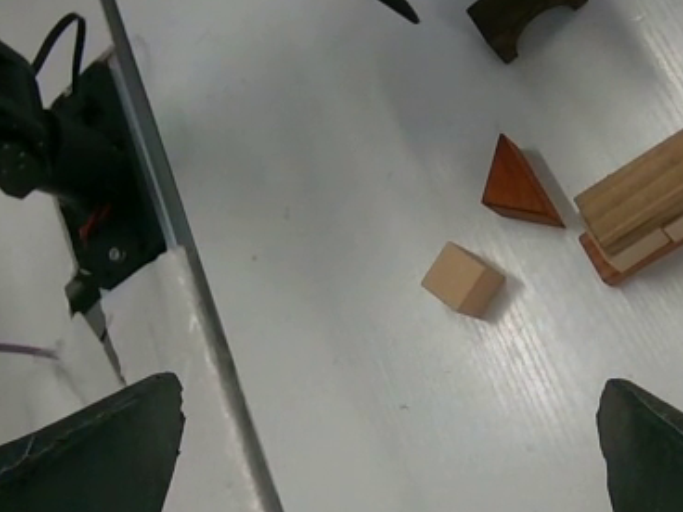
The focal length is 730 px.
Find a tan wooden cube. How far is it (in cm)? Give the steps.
Location: (459, 279)
Endpoints: (435, 264), (491, 300)
Size in pixels = sqrt((491 - 435)^2 + (300 - 264)^2) = 67 px
True size ≈ 3.8 cm
Distance = focal length * true size / size in pixels = 730 * 3.8 / 67 = 41.4 cm
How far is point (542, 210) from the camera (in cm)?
38.8
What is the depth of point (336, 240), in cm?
48.6
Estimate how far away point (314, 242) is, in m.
0.494
